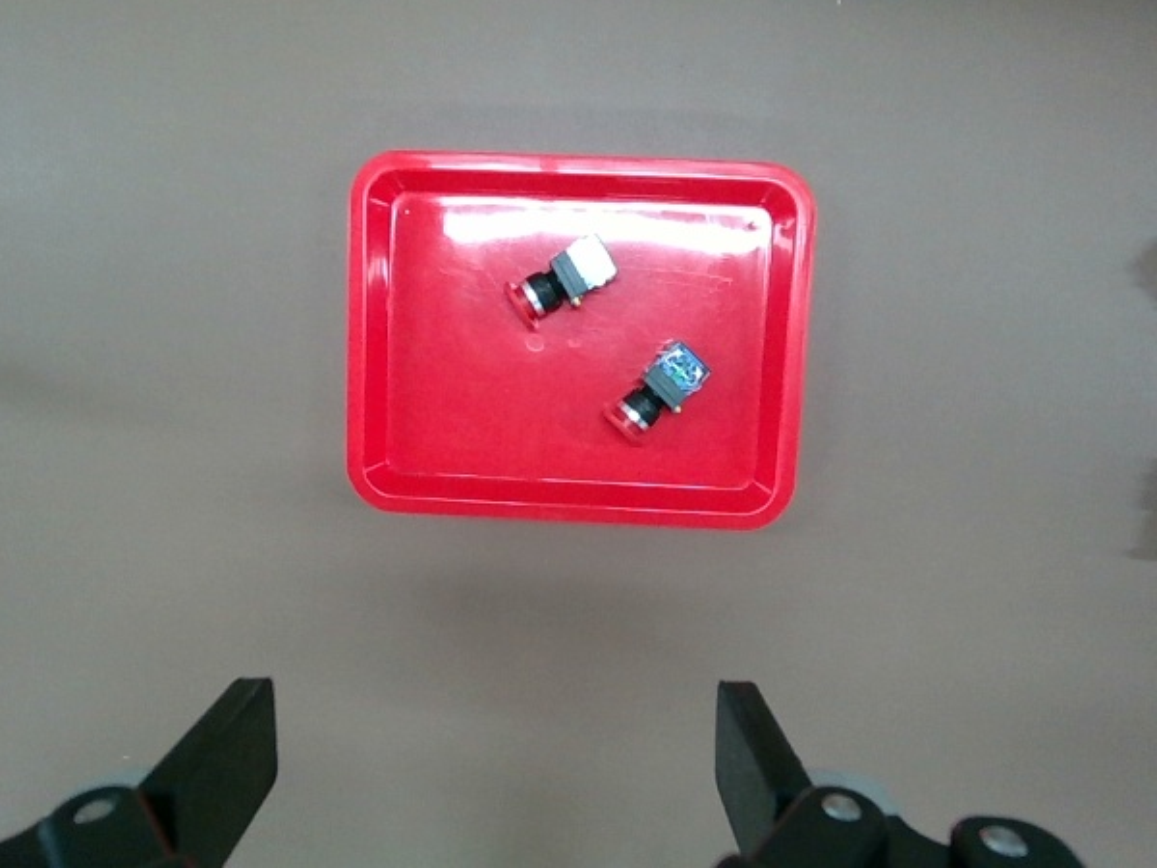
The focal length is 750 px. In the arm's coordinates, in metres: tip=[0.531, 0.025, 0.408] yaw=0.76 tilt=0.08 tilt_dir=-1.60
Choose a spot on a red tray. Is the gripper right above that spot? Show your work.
Red tray: pixel (446, 425)
Spot straight below the gripper: (562, 418)
Offset right in the image ≈ -0.090 m
Offset up in the image ≈ -0.004 m
Image right, in the arm's axes = (cos(yaw), sin(yaw)) = (cos(0.76), sin(0.76)) = (0.725, 0.689)
Image up, in the arm's axes = (-sin(yaw), cos(yaw)) = (-0.689, 0.725)
Move = offset right · image right + offset up · image up = -0.090 · (0.725, 0.689) + (-0.004) · (-0.689, 0.725) = (-0.062, -0.065) m
Goal = tip + move = (0.531, 0.025) + (-0.062, -0.065) = (0.469, -0.040) m
Distance to move = √((-0.062)² + (-0.065)²) = 0.090 m
Lined up (within 0.02 m)? 0.090 ≥ 0.02, so no
